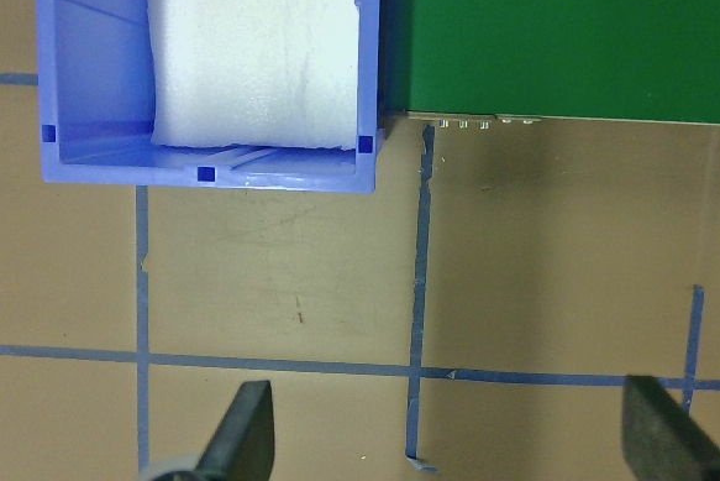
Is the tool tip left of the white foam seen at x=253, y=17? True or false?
false
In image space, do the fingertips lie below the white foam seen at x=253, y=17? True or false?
true
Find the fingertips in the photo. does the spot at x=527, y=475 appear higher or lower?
lower
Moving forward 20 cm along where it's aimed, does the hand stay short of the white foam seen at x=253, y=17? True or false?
true
